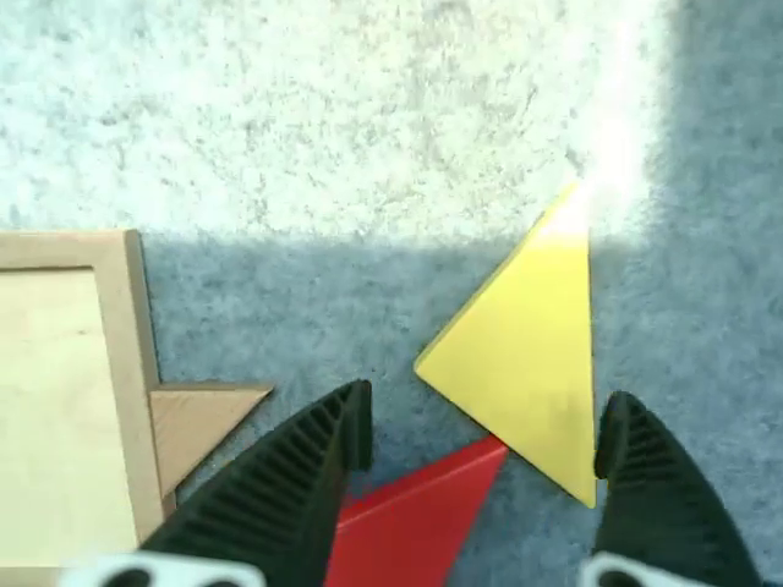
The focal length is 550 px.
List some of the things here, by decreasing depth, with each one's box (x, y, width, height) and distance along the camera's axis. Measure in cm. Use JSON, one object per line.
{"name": "wooden triangle block", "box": [150, 383, 122, 112], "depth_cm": 15.7}
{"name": "red triangle block", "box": [325, 437, 183, 150], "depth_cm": 15.5}
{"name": "yellow triangle block", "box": [415, 188, 181, 320], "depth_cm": 15.2}

